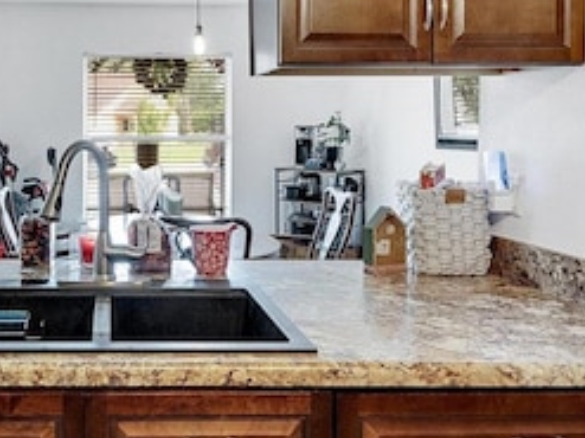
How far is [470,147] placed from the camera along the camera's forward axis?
4.38 m

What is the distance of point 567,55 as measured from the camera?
1.94m

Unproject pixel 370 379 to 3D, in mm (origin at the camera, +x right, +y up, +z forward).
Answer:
(122, -271, 1491)

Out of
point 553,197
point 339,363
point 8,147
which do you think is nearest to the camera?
point 339,363

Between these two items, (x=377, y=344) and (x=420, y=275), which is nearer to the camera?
(x=377, y=344)

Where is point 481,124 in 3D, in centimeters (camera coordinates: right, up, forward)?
(52, 28, 246)

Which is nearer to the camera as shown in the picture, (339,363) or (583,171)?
(339,363)

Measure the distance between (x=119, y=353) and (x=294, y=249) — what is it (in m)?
4.46

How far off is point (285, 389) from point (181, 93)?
6012 millimetres

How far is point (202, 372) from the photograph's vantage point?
143 cm

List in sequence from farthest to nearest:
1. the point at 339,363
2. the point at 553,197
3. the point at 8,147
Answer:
the point at 8,147, the point at 553,197, the point at 339,363

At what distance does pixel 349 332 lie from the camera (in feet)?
5.49

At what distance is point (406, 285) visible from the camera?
2172 mm

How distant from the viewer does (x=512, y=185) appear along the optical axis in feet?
7.43

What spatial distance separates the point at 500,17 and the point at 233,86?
5.59 meters

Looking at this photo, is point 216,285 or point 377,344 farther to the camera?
point 216,285

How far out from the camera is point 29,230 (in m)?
2.07

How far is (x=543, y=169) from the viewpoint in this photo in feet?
7.08

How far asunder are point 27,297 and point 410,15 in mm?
1108

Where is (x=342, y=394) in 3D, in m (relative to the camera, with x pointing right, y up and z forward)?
(0.08, -0.30, 1.50)

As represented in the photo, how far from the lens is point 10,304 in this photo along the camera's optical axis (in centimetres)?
192

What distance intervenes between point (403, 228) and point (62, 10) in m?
5.31

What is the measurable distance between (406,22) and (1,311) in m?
1.15
